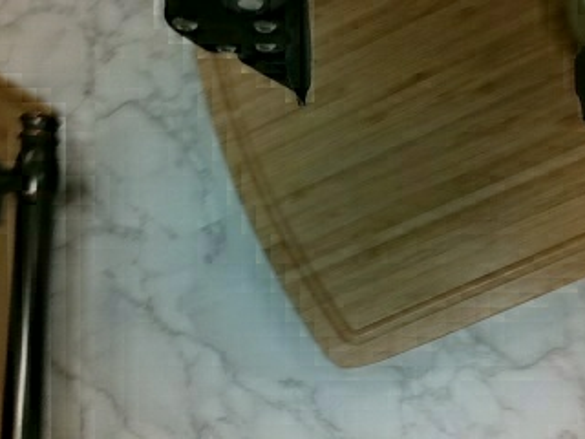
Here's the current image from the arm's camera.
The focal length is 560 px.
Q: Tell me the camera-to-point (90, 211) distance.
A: Looks like 45.4 cm.
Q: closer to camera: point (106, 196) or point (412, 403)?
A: Point (412, 403) is the nearer one.
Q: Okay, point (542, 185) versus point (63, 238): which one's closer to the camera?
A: Point (542, 185) is in front.
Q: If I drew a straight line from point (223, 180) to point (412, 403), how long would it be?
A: roughly 20.9 cm
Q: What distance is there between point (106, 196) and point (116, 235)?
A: About 3.3 cm.
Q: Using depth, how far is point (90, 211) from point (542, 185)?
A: The distance is about 33.6 cm.
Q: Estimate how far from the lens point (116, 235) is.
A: Roughly 44.4 cm from the viewpoint.
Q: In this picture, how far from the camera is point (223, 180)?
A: I'd estimate 43.1 cm.
